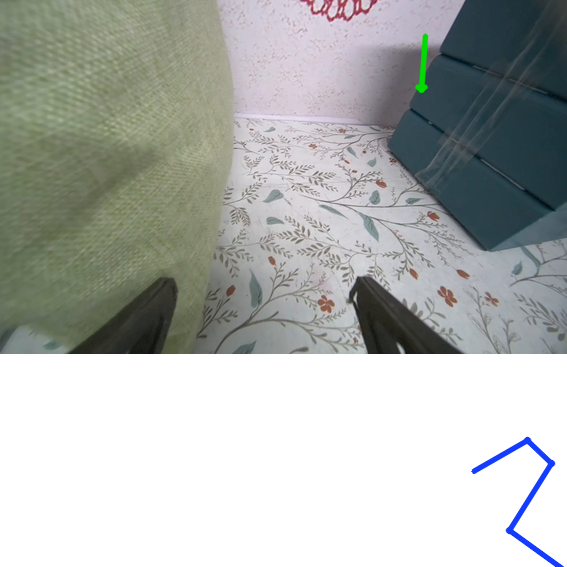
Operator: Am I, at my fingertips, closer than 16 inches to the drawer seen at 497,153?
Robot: Yes.
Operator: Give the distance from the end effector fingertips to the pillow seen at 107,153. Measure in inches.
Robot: 3.4 inches.
